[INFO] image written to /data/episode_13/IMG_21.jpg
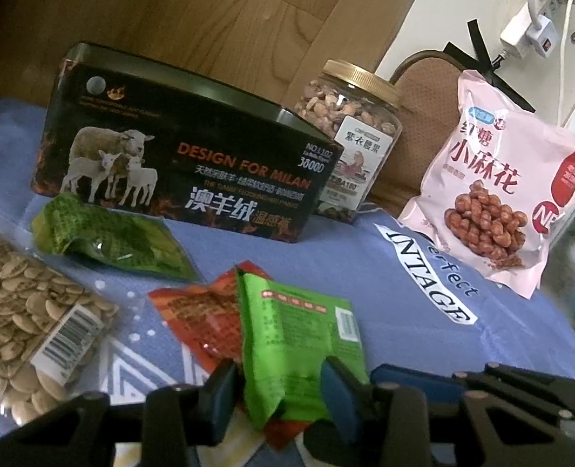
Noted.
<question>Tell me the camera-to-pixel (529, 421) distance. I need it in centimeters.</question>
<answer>7.1 cm</answer>
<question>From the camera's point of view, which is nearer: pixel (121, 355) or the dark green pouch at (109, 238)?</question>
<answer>pixel (121, 355)</answer>
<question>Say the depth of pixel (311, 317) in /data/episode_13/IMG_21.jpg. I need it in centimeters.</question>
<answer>17.4 cm</answer>
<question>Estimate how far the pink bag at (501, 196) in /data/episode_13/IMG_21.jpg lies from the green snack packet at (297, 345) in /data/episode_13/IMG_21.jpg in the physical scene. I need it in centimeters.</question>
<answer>39.1 cm</answer>
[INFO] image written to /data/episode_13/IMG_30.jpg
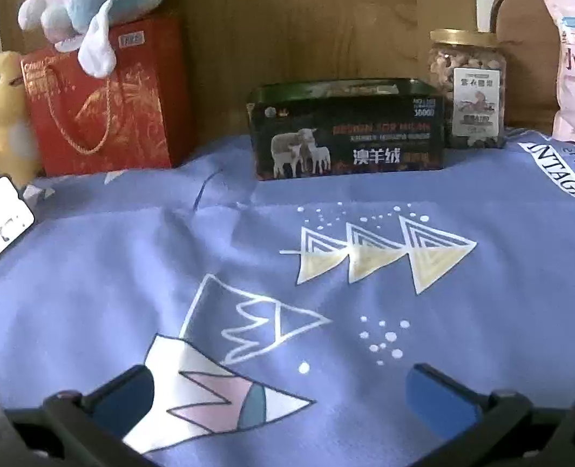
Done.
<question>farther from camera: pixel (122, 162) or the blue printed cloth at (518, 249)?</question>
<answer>pixel (122, 162)</answer>
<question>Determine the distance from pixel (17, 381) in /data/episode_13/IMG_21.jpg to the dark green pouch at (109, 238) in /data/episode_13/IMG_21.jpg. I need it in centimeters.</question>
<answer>9.0 cm</answer>
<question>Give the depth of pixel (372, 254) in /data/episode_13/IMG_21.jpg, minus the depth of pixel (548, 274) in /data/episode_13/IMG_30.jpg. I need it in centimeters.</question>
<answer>12.5 cm</answer>
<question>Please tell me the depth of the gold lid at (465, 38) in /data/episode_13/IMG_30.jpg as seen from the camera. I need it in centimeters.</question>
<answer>41.4 cm</answer>
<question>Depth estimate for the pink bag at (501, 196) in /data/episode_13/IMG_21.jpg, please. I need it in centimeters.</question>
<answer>43.8 cm</answer>
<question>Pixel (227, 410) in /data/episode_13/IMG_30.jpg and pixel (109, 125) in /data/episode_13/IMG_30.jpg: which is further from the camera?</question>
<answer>pixel (109, 125) in /data/episode_13/IMG_30.jpg</answer>
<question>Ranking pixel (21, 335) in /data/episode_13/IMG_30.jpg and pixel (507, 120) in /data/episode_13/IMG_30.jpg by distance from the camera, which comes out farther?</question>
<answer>pixel (507, 120) in /data/episode_13/IMG_30.jpg</answer>
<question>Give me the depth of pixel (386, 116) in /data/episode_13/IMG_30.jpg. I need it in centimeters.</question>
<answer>38.1 cm</answer>
